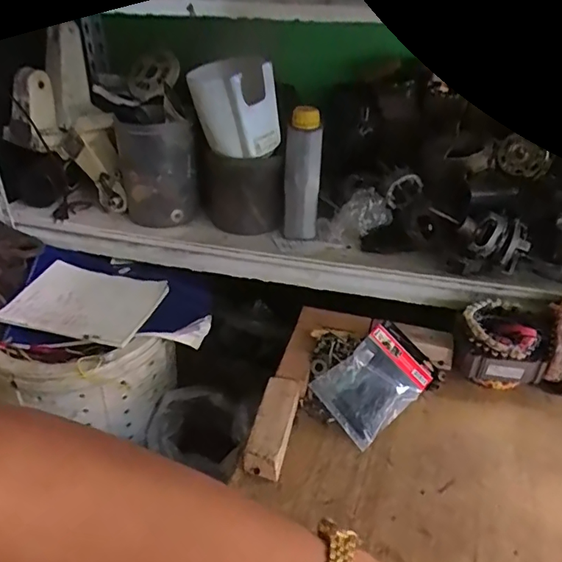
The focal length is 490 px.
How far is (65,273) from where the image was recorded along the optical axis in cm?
80.9

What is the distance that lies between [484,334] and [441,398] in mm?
101

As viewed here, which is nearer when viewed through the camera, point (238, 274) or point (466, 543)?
point (466, 543)

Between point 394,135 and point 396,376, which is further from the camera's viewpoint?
point 394,135

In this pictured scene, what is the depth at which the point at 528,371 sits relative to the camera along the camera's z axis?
2.062 feet

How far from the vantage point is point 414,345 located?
2.238 ft

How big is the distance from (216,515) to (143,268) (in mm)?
682

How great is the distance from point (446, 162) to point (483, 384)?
1.089ft

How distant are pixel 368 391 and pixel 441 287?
0.697 ft

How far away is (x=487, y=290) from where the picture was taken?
2.280ft

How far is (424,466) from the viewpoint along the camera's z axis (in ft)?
1.830

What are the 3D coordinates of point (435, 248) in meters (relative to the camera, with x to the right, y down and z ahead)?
(0.241, -0.051, 0.758)

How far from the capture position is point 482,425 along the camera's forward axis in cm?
61.3

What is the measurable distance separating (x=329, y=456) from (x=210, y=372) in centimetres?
34.1

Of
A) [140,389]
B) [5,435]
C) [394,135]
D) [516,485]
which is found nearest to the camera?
[5,435]

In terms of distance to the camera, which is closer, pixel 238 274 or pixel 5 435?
pixel 5 435

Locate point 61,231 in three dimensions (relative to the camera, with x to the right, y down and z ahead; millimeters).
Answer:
(-378, -85, 840)

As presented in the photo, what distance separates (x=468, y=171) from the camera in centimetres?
73.2

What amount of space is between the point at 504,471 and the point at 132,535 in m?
0.471

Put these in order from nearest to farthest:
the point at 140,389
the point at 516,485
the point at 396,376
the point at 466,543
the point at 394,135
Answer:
the point at 466,543
the point at 516,485
the point at 396,376
the point at 140,389
the point at 394,135

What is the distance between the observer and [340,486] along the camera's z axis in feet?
1.758

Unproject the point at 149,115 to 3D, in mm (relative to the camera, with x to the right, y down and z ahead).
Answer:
(-224, -283, 832)

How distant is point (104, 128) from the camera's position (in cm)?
85.7
